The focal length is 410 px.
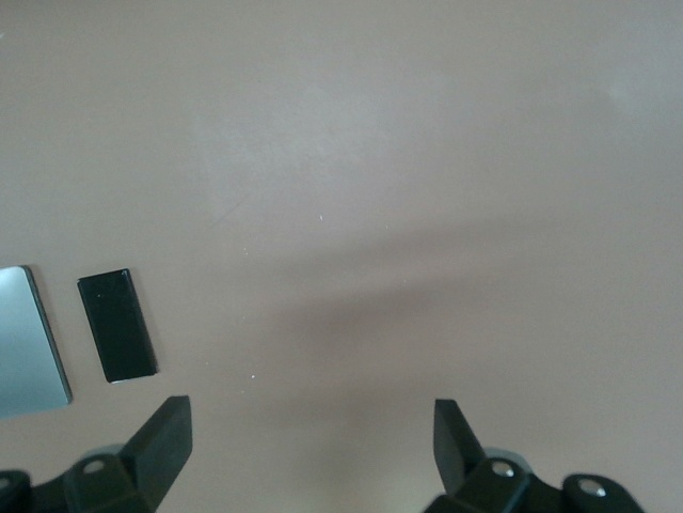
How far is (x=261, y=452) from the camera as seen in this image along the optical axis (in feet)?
2.030

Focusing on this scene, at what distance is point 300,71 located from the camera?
52.8 cm

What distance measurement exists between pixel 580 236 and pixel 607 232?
39 mm

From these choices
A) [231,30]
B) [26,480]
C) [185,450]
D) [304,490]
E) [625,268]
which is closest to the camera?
[26,480]

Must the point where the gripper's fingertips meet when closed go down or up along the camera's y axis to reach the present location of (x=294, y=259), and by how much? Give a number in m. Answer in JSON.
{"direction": "up", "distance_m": 0.058}

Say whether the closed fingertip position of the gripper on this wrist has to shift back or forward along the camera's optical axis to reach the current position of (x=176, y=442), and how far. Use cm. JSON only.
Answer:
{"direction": "back", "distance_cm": 2.6}

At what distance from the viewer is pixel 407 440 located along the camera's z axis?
0.618 m

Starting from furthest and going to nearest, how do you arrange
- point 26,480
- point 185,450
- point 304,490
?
point 304,490 → point 185,450 → point 26,480

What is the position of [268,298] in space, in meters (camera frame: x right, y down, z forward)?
(-0.106, 0.057, 0.579)

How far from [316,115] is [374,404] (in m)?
0.415

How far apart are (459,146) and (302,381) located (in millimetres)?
393

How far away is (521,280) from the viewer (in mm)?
579

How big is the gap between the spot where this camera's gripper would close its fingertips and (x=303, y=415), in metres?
0.480

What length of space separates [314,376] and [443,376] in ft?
0.617

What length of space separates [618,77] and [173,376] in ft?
2.406

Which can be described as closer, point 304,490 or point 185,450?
point 185,450

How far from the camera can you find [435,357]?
0.597 meters

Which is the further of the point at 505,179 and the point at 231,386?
the point at 231,386

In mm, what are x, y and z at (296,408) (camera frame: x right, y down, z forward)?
(-71, 222, 607)

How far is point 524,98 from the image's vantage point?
53.7cm

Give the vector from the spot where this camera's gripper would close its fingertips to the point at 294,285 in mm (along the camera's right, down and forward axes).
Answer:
(-59, -21, 413)

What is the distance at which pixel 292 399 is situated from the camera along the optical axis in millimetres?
604

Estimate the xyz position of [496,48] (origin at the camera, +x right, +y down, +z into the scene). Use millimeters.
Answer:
(196, -269, 527)

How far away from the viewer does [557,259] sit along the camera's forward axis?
57.4cm

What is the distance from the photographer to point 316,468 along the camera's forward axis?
62.4cm

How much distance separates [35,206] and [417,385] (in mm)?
586

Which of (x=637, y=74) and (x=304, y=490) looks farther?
(x=304, y=490)
